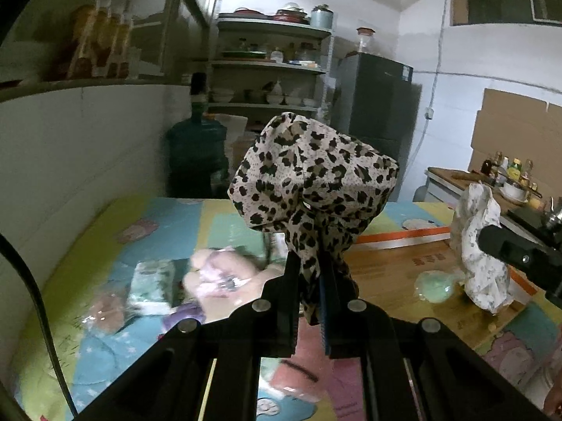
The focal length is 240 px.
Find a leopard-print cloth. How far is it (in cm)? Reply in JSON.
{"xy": [305, 181], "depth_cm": 11.1}
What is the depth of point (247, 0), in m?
1.671
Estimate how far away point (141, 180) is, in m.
0.622
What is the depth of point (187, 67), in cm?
140.6
